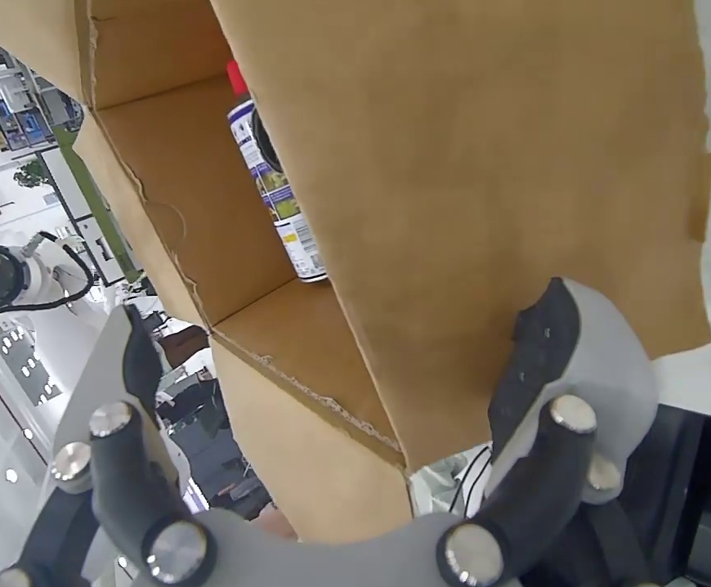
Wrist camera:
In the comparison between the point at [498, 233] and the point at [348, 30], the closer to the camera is the point at [348, 30].
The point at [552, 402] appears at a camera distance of 7.6cm.
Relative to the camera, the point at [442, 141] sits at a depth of 10.7cm.
